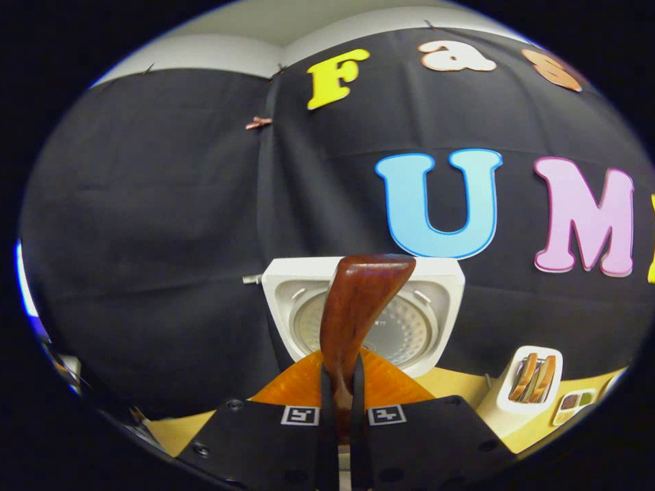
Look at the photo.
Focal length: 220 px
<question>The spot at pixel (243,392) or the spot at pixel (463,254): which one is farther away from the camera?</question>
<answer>the spot at pixel (243,392)</answer>
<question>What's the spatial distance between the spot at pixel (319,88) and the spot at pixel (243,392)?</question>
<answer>157.1 cm</answer>
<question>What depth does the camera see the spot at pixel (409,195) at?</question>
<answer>53.7 cm</answer>
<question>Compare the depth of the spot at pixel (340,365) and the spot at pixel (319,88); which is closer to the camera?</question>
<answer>the spot at pixel (340,365)</answer>
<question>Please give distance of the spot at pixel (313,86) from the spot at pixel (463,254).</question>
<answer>80.7 cm</answer>
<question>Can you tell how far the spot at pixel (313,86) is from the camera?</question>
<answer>59.4 cm</answer>
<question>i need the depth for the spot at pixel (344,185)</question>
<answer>62.6 cm</answer>
